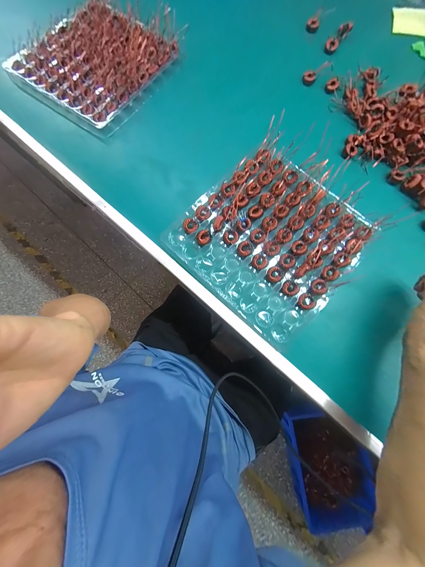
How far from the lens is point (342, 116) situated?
0.422 meters

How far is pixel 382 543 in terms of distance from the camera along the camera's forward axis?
208 millimetres

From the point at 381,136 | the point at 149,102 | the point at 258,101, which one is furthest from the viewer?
the point at 258,101

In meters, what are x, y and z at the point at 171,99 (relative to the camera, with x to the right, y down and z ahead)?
(-0.094, -0.422, 0.448)

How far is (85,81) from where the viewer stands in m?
0.409

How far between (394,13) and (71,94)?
0.804 meters

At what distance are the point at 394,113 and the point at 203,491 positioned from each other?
0.683m

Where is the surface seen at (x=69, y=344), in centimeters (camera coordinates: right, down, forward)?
(-9.6, 4.1, 13.2)

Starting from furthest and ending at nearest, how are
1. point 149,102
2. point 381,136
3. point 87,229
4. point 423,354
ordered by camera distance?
1. point 87,229
2. point 149,102
3. point 381,136
4. point 423,354

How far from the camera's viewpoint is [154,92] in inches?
16.71

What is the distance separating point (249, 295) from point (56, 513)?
29.8 cm

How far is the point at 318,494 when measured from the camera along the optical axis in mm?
821

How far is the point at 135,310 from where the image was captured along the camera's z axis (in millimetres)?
1057

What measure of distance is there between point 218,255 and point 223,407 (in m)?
0.303

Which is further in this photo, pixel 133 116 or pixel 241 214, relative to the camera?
pixel 133 116

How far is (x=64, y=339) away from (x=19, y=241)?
4.751 feet

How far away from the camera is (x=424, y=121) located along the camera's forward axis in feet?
1.193

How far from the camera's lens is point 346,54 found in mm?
465

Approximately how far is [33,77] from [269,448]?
151.7 centimetres

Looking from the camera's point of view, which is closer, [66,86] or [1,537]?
[1,537]

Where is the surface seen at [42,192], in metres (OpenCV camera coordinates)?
(-1.017, -0.543, 1.167)

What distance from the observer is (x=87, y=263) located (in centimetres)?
110.6

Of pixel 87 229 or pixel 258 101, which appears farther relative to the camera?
pixel 87 229
